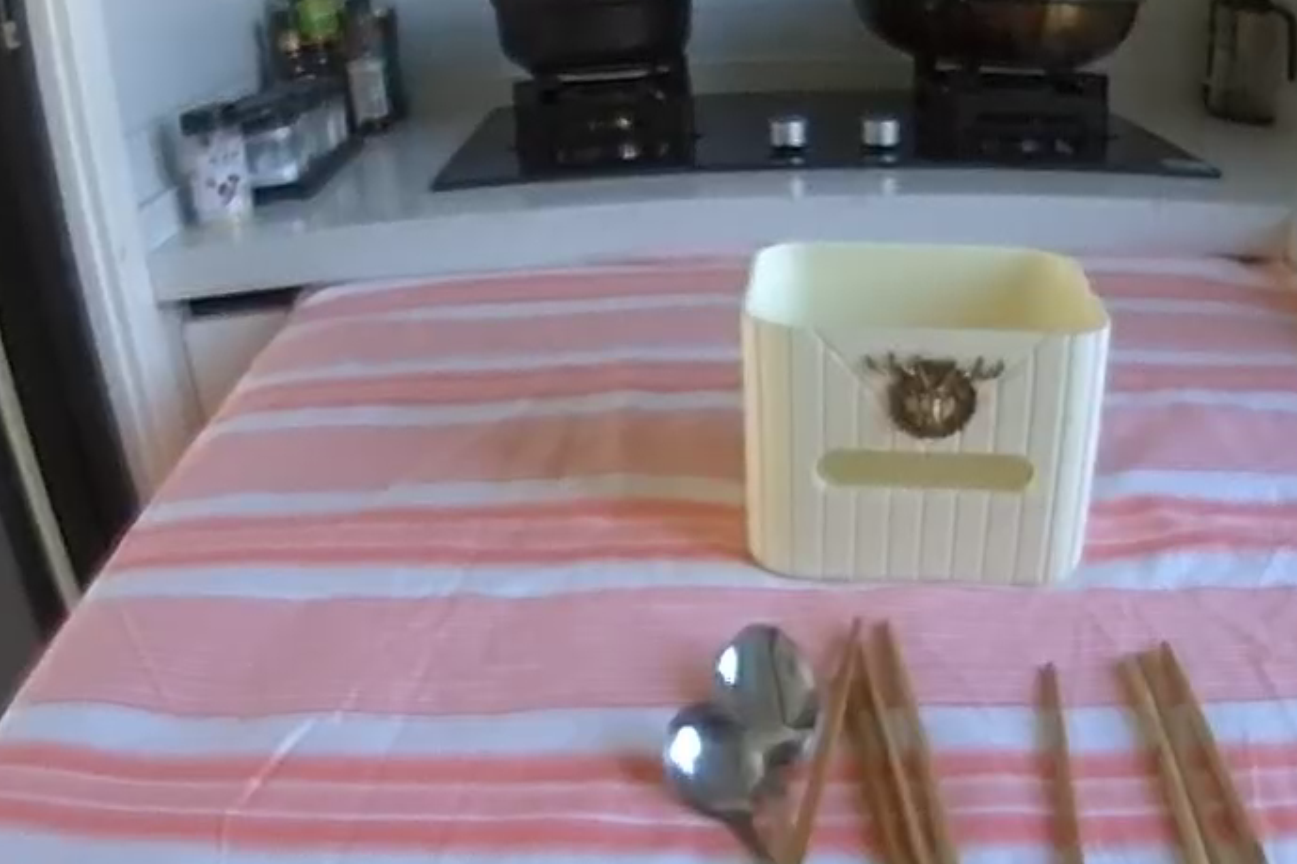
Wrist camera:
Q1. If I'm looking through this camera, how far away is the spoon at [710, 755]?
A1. Roughly 41.8 cm.

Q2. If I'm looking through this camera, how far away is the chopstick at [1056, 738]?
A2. Roughly 43.2 cm.

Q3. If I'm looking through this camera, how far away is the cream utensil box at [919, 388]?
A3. Roughly 47.6 cm.

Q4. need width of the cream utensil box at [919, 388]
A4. Something like 15.9 cm.

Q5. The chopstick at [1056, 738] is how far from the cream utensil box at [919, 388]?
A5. About 15.7 cm.

